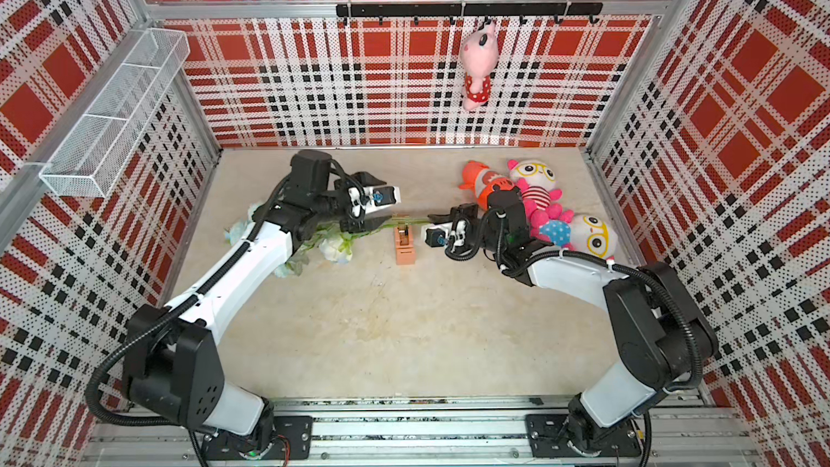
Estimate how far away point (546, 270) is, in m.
0.635
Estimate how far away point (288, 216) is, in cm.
59.8
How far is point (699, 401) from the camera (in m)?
0.812
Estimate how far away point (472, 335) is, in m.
0.878
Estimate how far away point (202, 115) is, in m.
1.160
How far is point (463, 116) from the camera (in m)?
1.225
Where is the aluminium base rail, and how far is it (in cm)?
(709, 437), 76.5 cm
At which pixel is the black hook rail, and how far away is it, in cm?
(346, 10), 89.4 cm
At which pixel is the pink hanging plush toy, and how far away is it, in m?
(479, 50), 0.914 m
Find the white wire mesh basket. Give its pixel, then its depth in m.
(151, 67), 0.796 m
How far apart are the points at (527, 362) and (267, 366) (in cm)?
54.8
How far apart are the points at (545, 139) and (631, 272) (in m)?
0.819
